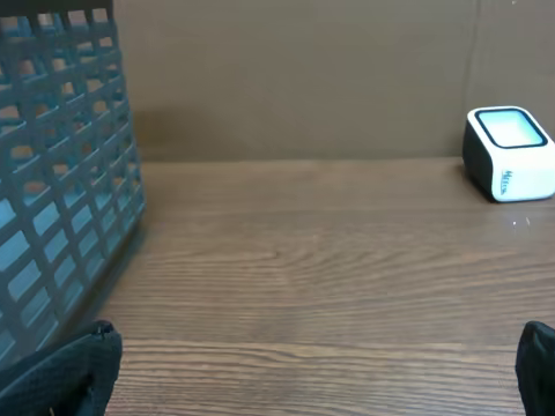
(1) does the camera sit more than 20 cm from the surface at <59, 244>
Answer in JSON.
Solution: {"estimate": true}
